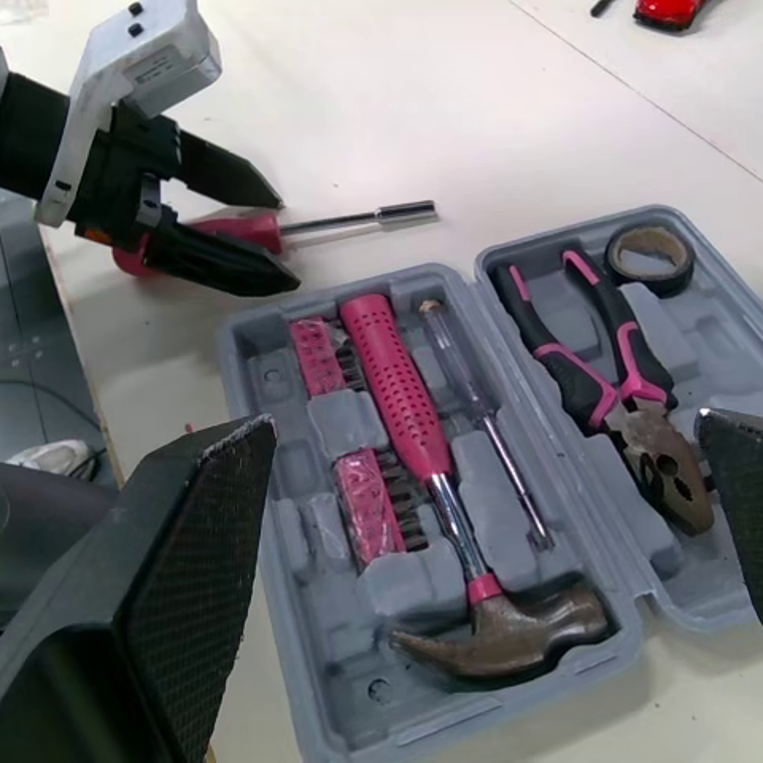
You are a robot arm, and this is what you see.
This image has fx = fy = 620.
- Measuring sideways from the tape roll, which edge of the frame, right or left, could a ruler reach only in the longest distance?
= left
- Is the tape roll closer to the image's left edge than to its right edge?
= no
